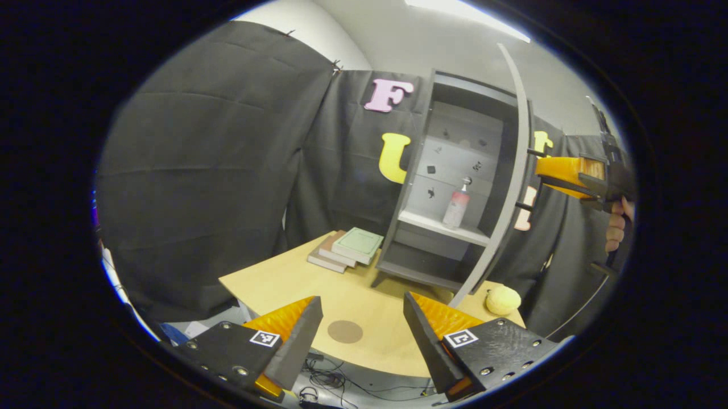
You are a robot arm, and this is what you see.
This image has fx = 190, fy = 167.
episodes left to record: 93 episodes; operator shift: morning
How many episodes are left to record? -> 93 episodes
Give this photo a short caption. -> Gripper facing a cabinet on a table
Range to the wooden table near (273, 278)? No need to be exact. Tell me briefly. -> Roughly 556mm from the viewpoint.
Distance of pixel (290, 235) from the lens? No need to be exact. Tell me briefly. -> It's roughly 1239mm from the lens.
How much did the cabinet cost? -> I can't tell the cabinet's price from the photo.
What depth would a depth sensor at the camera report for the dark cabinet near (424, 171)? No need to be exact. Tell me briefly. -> The dark cabinet near (424, 171) sits about 801mm away.
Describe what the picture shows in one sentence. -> A fisheye view shows gripper fingers in front of a light wooden table with a dark open cabinet, a bottle on its shelf, a stack of books and black curtains with colourful letters behind.
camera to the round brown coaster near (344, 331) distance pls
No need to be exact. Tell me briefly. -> The depth is 406mm.
